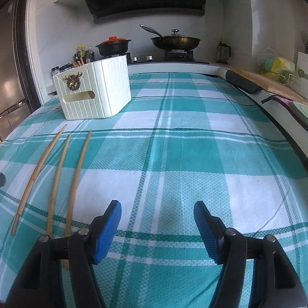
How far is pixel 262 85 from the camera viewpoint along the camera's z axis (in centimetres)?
27.6

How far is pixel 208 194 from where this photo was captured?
0.142 meters

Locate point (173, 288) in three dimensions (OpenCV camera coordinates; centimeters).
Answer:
(1.5, 10.4, 7.6)

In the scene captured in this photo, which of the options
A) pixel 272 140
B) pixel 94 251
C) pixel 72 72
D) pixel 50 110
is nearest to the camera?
pixel 94 251

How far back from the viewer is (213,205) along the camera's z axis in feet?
0.435

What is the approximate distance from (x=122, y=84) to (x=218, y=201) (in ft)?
0.993

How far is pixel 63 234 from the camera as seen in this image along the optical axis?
0.370ft

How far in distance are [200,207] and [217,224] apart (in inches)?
0.90

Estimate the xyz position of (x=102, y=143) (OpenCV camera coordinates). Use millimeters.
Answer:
(-83, -18, 227)

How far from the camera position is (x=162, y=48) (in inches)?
30.46

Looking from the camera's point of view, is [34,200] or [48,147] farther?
[48,147]

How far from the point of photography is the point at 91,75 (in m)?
0.233

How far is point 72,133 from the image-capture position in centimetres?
26.5

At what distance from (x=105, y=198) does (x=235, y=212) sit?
0.140 meters

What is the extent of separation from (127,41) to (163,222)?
1073 mm

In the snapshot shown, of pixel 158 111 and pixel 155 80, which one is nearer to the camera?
pixel 158 111

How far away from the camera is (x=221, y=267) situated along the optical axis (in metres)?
0.084
